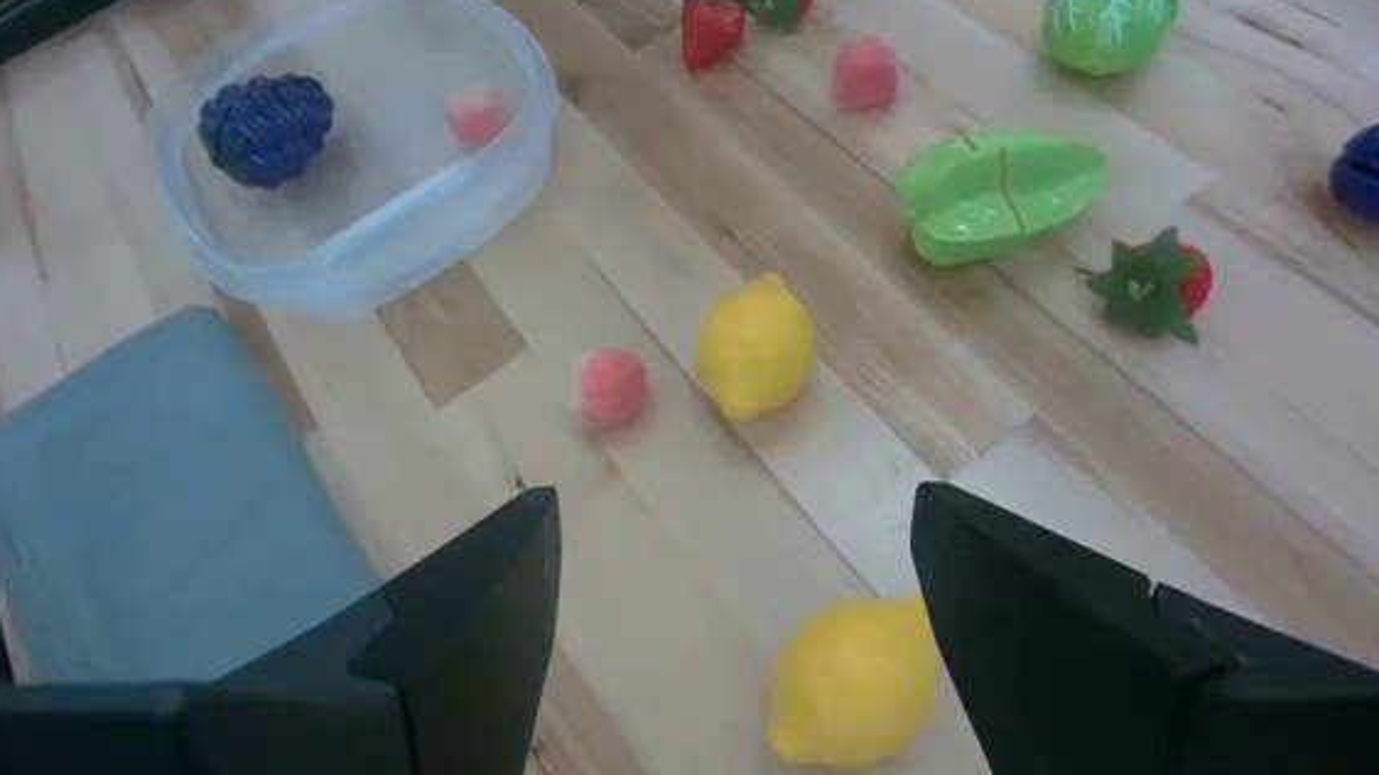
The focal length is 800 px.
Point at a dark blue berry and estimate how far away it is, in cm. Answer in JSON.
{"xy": [263, 128], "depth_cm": 36.0}
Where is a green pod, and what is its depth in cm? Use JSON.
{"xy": [994, 187], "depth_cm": 29.0}
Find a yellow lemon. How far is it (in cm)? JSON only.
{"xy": [754, 334], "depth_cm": 27.5}
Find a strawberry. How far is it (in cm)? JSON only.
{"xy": [1154, 288], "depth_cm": 27.2}
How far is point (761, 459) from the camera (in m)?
0.292
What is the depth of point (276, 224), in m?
0.381
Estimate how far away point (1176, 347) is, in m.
0.288
